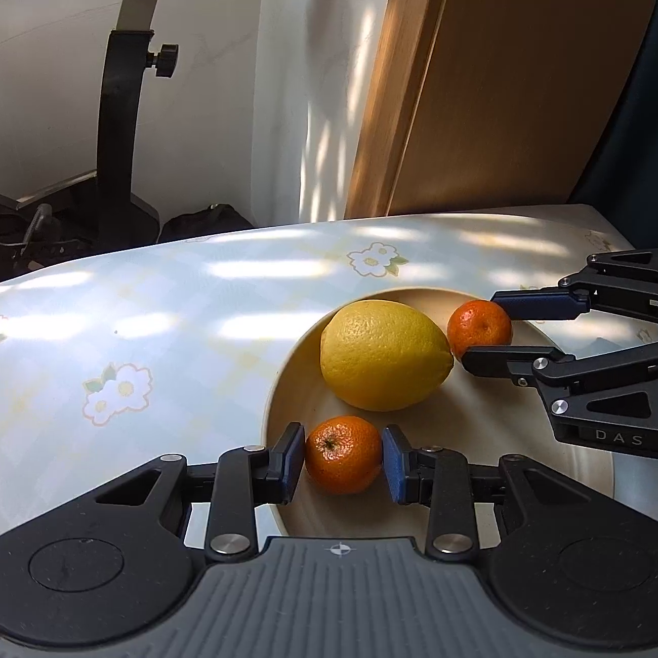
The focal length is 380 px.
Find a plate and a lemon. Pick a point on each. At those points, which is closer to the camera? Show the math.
Plate: at (484, 419), depth: about 20.5 cm
Lemon: at (383, 355), depth: about 16.6 cm
Compare the depths: 16.6 < 20.5
Closer: lemon
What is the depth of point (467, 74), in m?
0.247
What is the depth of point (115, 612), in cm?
3.8
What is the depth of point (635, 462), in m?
0.203
